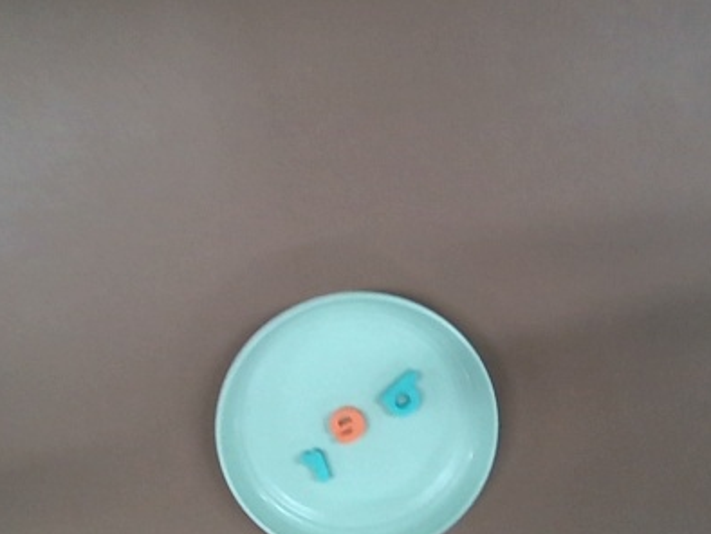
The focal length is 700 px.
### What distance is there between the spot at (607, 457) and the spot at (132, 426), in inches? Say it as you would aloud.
fourteen inches

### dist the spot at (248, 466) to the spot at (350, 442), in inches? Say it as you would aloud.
three inches

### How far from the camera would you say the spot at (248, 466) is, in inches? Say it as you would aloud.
twenty inches

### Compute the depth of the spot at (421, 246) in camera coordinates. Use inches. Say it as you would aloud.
nineteen inches

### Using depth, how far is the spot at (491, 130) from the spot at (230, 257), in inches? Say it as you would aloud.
eight inches

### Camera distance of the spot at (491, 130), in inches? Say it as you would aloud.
nineteen inches

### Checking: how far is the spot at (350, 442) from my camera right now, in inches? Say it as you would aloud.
twenty inches

